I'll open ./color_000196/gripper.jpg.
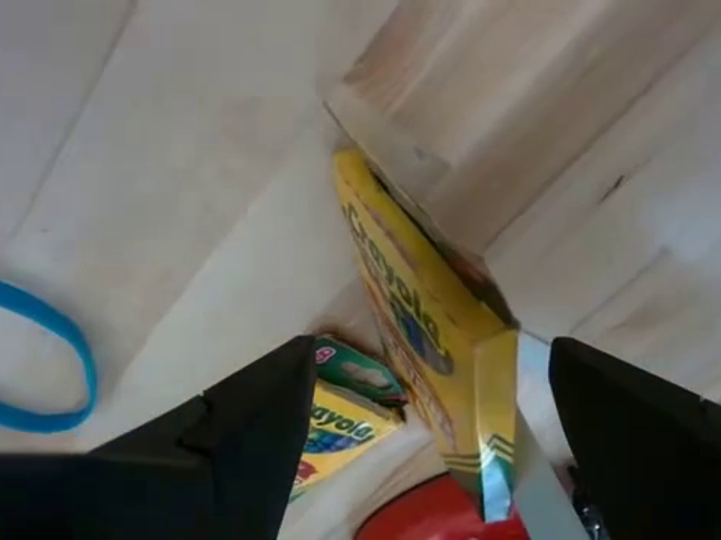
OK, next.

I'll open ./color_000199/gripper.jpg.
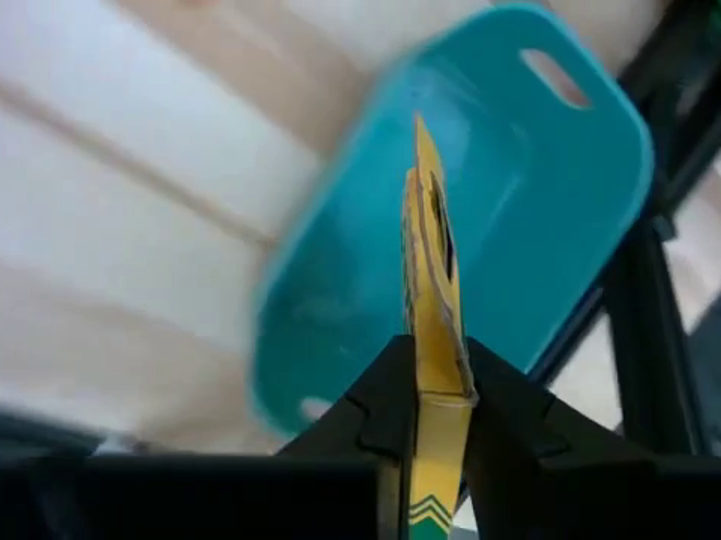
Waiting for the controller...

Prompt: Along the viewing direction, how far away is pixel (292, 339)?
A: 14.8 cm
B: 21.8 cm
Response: B: 21.8 cm

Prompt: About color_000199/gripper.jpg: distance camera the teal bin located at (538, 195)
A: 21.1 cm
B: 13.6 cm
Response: A: 21.1 cm

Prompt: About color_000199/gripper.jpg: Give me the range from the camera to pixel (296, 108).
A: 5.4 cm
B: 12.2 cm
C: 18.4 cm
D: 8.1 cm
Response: C: 18.4 cm

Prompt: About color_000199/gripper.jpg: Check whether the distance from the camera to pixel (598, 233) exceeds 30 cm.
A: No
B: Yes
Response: A: No

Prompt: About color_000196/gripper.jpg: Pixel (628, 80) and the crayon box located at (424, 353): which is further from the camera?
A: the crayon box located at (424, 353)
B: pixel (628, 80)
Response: B: pixel (628, 80)

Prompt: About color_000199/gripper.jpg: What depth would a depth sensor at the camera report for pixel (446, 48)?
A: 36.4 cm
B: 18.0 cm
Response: B: 18.0 cm

